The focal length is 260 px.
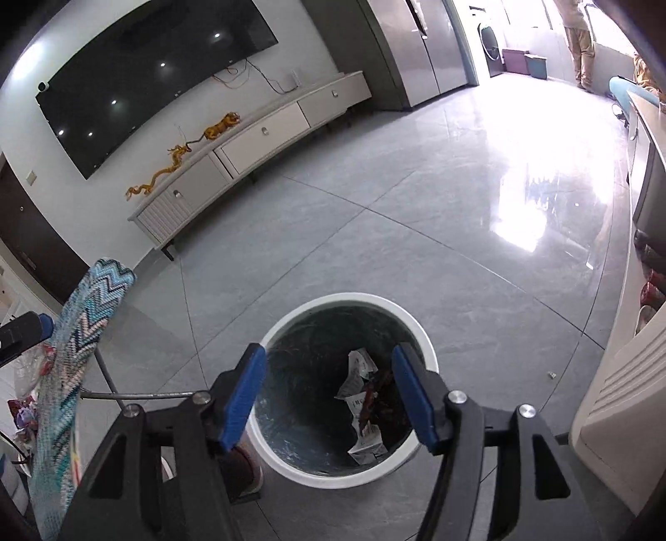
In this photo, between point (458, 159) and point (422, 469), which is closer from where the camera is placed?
point (422, 469)

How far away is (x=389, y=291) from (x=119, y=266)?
64.3 centimetres

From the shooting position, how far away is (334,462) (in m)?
0.297

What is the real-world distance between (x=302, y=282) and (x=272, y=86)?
5.037 ft

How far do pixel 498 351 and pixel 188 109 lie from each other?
1919 mm

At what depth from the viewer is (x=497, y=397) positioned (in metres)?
0.378

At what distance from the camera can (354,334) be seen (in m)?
0.386

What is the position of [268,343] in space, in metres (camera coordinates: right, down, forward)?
(-0.086, 0.088, 0.346)

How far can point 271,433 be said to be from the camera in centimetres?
28.5

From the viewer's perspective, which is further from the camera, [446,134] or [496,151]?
[446,134]

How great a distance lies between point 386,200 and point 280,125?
0.950 m

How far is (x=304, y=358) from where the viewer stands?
389 millimetres

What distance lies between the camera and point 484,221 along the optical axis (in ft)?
2.114

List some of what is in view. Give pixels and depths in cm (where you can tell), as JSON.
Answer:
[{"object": "dark red wrapper", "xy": [375, 400], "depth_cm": 36.0}, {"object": "TV cabinet", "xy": [258, 142], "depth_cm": 132.5}, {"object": "small scrap", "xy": [552, 375]}]

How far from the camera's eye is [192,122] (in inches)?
48.80

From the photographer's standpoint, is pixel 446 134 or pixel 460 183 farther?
pixel 446 134

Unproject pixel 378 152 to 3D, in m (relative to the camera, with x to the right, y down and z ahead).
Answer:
(0.241, -0.636, 1.148)

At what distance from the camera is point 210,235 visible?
131.5 cm
